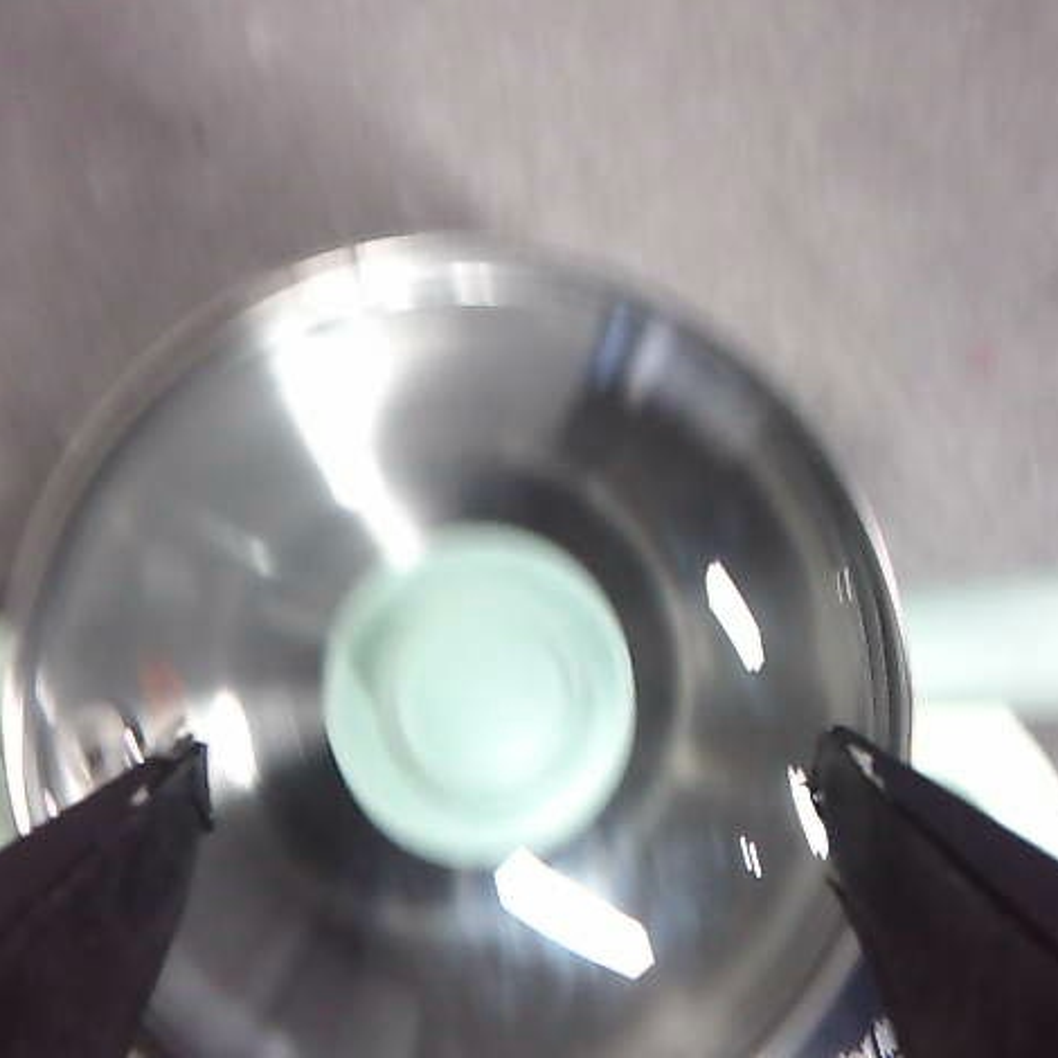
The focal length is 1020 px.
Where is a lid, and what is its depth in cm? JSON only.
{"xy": [509, 602], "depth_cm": 14.5}
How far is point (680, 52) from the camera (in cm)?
35.9
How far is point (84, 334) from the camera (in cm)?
33.1
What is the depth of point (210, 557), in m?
0.19
